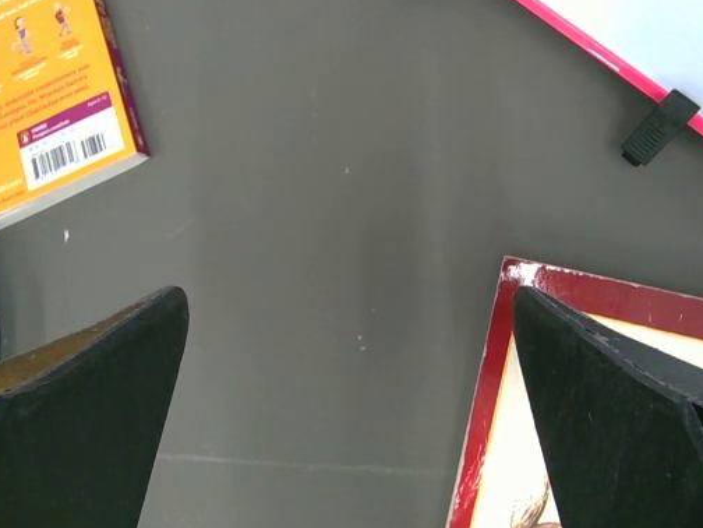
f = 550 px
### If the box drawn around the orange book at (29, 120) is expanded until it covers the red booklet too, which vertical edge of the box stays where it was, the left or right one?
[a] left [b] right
a

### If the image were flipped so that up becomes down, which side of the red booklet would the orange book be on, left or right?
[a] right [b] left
b

